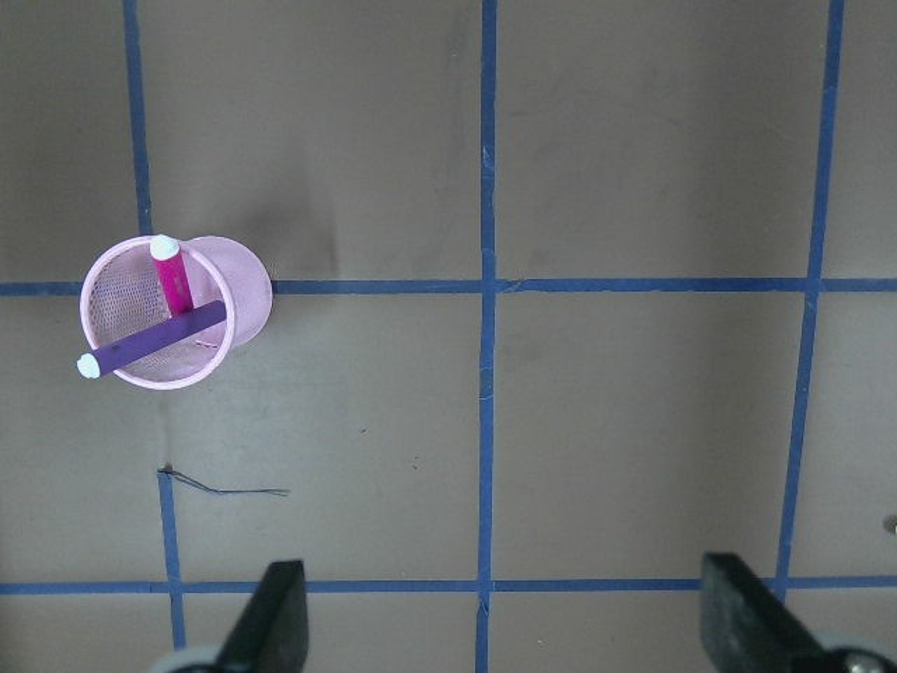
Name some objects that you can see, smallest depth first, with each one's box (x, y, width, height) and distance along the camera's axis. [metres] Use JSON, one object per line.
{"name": "pink marker", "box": [150, 234, 43, 83], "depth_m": 0.353}
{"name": "purple marker", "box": [77, 300, 149, 79], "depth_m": 0.372}
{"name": "pink mesh pencil cup", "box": [80, 236, 192, 154], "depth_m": 0.409}

